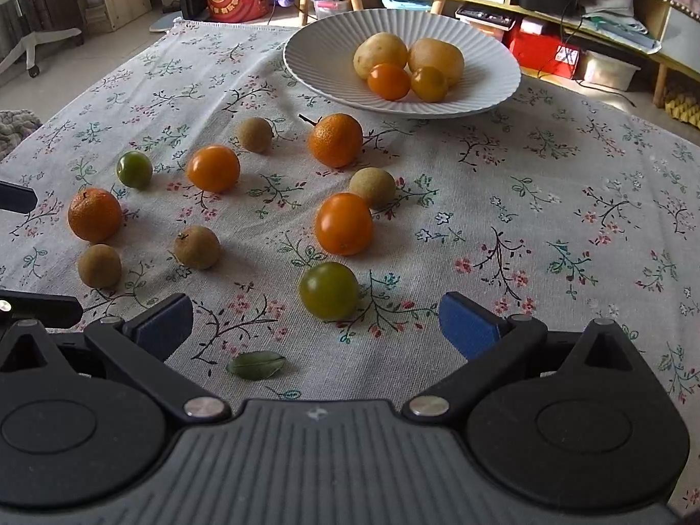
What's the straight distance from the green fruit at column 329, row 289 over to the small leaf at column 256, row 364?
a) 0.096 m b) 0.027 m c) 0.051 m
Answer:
c
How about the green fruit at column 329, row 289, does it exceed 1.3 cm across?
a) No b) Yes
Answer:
b
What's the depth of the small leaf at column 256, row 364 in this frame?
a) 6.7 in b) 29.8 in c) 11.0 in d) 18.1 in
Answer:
a
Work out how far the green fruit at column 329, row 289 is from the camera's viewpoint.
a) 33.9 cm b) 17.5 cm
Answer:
b
